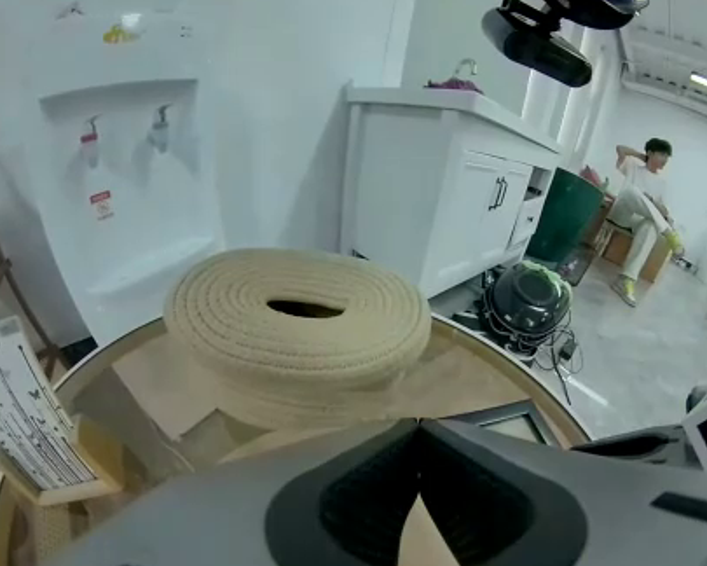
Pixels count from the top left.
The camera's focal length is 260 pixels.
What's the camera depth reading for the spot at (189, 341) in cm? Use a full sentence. The spot at (189, 341) lies at roughly 17.5 centimeters from the camera.
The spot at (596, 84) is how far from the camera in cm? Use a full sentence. The spot at (596, 84) appears at a camera distance of 201.6 centimeters.
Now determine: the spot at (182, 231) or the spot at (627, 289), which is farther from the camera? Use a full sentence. Out of the spot at (182, 231) and the spot at (627, 289), the one further from the camera is the spot at (627, 289).
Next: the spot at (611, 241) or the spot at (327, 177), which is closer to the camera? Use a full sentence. Between the spot at (327, 177) and the spot at (611, 241), the nearer to the camera turns out to be the spot at (327, 177).
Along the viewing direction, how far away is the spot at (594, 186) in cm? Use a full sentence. The camera is separated from the spot at (594, 186) by 115.8 centimeters.
